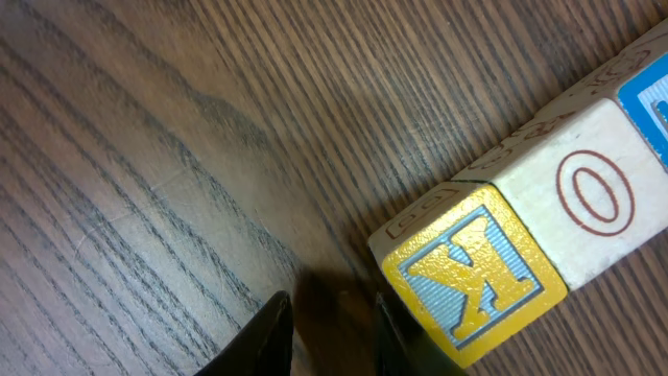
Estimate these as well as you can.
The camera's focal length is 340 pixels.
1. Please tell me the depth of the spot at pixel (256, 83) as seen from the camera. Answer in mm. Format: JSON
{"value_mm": 101}
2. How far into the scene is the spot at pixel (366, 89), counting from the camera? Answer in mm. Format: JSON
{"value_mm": 100}
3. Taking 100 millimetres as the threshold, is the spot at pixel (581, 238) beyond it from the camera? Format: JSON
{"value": false}
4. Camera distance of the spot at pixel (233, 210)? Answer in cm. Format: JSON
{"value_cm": 10.3}
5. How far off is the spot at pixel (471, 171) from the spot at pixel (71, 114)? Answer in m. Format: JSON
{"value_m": 0.119}
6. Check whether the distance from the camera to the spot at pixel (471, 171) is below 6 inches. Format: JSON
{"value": true}
